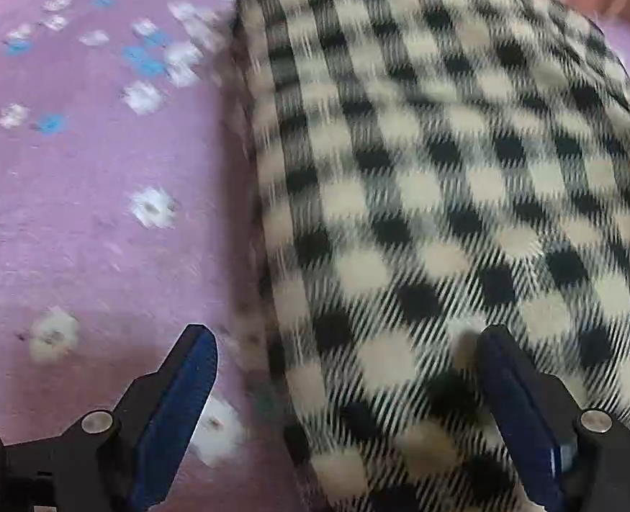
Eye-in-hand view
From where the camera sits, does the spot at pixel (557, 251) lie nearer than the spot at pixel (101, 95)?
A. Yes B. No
A.
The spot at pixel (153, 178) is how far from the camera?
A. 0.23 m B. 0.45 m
A.
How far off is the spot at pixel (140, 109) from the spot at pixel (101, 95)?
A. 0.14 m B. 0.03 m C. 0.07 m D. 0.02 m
B.
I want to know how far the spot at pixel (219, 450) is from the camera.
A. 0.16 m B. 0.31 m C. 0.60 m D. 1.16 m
A.
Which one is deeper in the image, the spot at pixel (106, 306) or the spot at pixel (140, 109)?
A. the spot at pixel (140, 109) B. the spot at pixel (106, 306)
A.
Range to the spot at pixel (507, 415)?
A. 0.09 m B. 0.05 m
A.
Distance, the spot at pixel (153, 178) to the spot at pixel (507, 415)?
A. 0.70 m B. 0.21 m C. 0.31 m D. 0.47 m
B.
